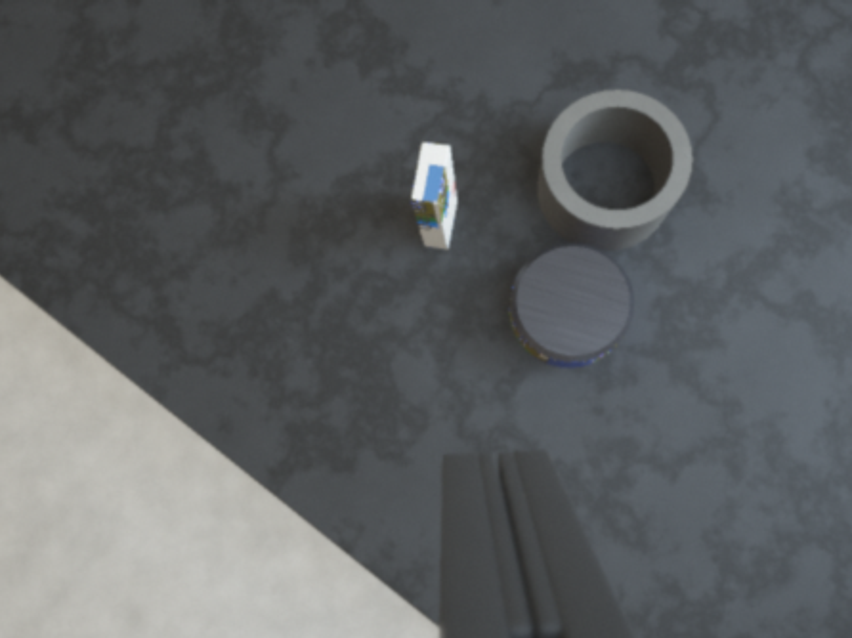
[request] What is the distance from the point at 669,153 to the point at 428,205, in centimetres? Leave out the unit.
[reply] 18
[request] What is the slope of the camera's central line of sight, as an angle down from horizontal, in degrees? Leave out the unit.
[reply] 76
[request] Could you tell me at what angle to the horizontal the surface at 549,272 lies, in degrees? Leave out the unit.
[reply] 0
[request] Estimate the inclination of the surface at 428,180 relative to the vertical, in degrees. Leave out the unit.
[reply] 90
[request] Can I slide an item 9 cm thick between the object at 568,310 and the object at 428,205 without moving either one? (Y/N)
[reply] N
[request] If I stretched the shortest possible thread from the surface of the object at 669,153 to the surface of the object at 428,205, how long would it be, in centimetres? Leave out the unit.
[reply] 6
